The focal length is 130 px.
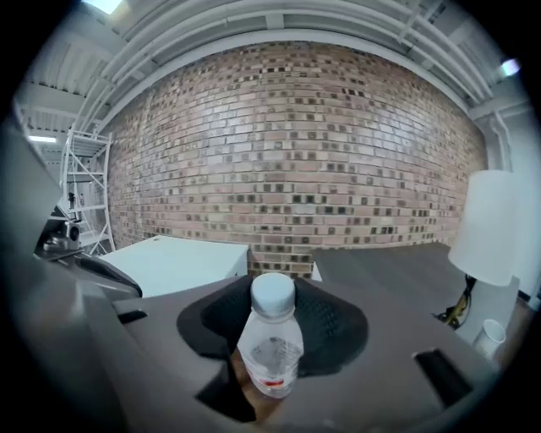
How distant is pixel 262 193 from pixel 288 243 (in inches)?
13.10

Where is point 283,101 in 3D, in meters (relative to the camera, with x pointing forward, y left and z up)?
(0.623, -0.071, 0.685)

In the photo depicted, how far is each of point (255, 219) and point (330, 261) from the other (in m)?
0.471

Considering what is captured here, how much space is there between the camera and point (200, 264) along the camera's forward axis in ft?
1.746

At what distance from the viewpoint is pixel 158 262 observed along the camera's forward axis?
0.489 meters

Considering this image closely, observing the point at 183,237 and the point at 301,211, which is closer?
the point at 301,211

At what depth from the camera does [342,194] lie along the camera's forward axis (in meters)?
0.668

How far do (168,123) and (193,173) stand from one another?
562 mm

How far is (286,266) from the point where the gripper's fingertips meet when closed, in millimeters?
726

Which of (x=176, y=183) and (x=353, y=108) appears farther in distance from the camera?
(x=176, y=183)

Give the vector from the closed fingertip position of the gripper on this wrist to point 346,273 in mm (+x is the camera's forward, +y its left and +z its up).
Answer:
(354, -318, -194)

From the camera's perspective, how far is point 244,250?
71.3cm

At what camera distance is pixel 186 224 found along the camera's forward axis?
2.676 feet

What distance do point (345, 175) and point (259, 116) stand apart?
618 mm

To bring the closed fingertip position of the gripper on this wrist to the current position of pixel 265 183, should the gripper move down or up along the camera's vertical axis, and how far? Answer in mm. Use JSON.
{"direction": "up", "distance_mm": 232}

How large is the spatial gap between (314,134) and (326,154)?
0.440ft

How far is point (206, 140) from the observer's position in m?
0.712

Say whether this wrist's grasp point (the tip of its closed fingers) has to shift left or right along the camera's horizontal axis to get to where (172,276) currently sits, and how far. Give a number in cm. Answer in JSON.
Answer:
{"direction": "left", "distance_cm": 40.0}

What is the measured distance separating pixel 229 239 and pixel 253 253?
176mm

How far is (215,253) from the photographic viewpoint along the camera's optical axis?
656 mm

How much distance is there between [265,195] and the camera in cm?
72.1

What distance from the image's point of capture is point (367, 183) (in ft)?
2.092

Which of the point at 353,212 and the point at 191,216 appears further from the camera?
the point at 191,216

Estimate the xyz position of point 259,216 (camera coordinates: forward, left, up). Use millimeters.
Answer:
(744, 76, -14)

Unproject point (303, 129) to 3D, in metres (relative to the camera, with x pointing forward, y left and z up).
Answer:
(0.639, -0.183, 0.485)
